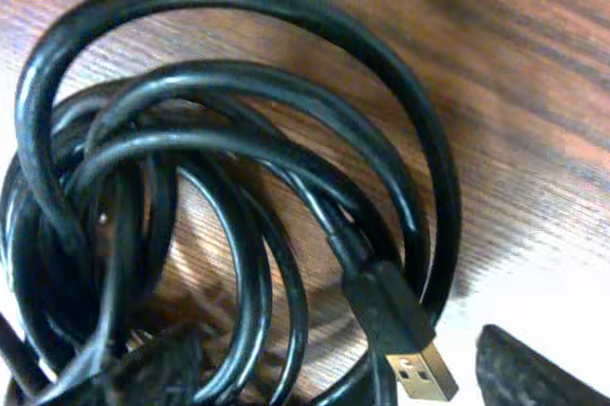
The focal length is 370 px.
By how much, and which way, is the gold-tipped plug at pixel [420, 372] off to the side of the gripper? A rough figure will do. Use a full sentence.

Measured sideways from the fingers, the position of the gold-tipped plug at pixel [420, 372] is 2 cm to the right.

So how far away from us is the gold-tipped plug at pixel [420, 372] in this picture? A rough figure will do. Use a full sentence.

From the viewpoint of this photo, the gold-tipped plug at pixel [420, 372] is 8 cm away.

